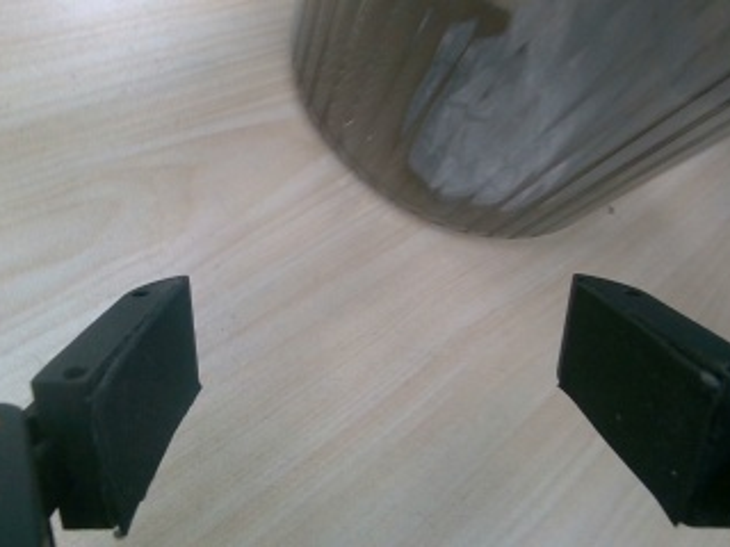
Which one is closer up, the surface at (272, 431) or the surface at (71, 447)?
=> The surface at (71, 447).
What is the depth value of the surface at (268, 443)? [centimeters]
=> About 15.4 cm.
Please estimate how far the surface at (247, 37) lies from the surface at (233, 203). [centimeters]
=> About 8.5 cm.
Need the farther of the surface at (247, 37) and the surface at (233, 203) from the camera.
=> The surface at (247, 37).
